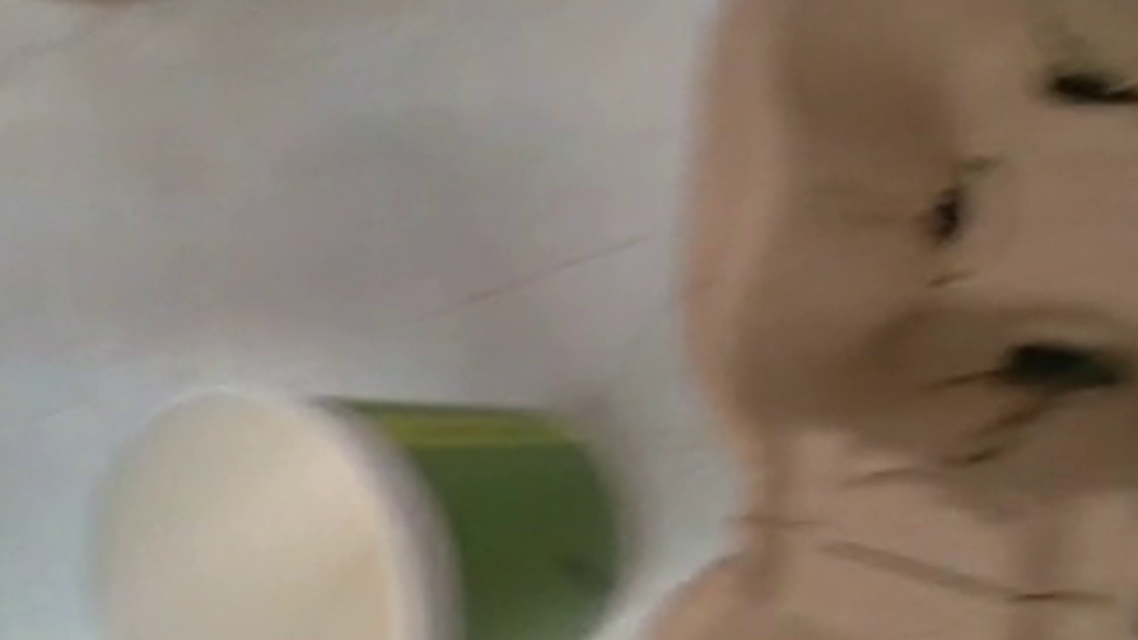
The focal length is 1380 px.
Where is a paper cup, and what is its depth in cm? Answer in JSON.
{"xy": [330, 575], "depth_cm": 27.8}
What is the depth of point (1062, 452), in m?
0.21
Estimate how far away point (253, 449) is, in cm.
27.5
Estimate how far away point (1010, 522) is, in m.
0.19
